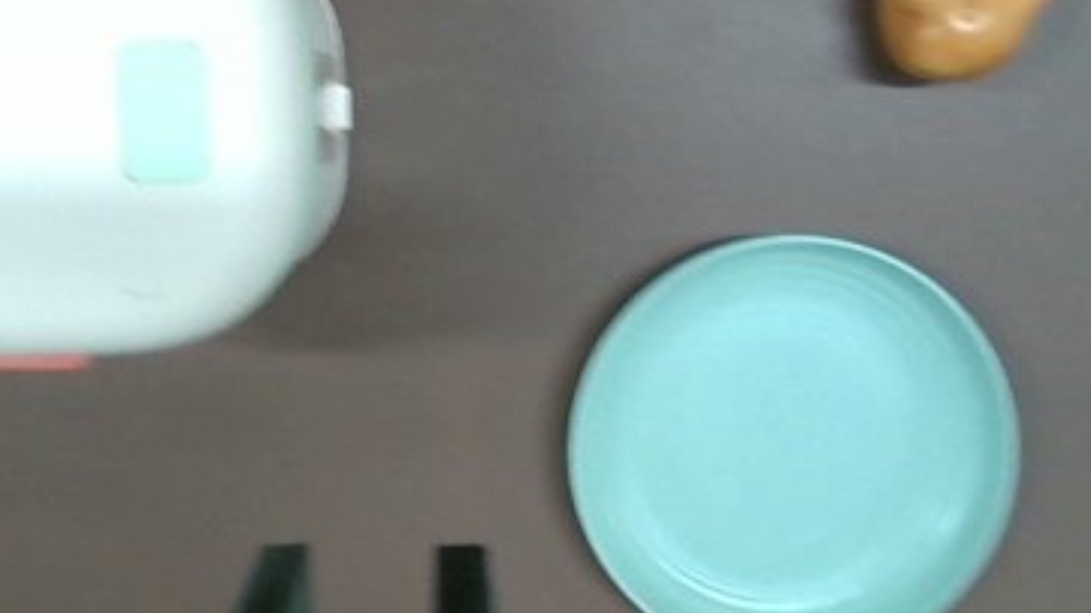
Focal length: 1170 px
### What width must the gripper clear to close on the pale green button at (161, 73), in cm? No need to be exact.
3

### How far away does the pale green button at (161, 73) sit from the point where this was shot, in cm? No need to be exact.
37

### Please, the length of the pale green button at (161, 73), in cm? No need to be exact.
5

